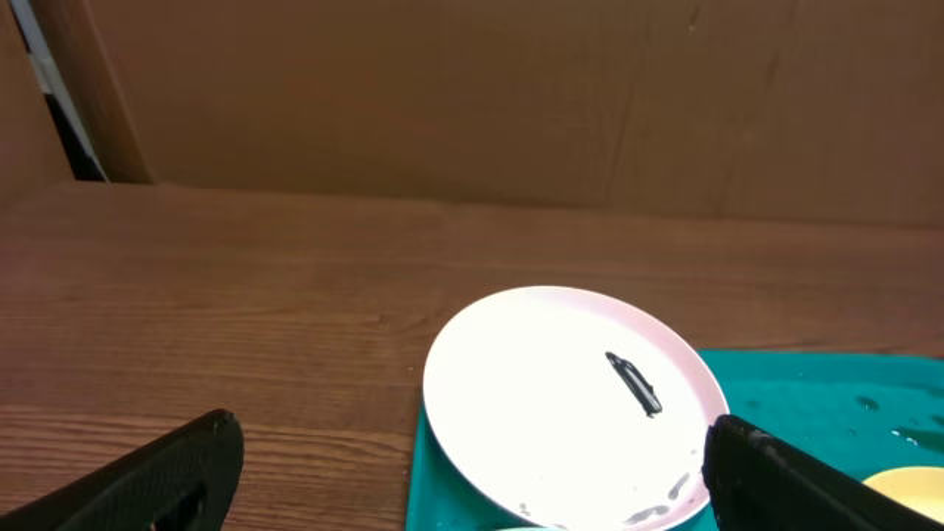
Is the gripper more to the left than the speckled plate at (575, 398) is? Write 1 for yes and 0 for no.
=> 1
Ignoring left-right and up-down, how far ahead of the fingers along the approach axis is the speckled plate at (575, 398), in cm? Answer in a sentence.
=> To be level with the speckled plate at (575, 398), the gripper must still advance 17.4 centimetres.
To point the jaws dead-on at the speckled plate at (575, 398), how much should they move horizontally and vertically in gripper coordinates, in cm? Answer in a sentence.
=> Aligning the claw with the speckled plate at (575, 398) in the gripper's frame takes 6.7 centimetres right and 14.4 centimetres down.
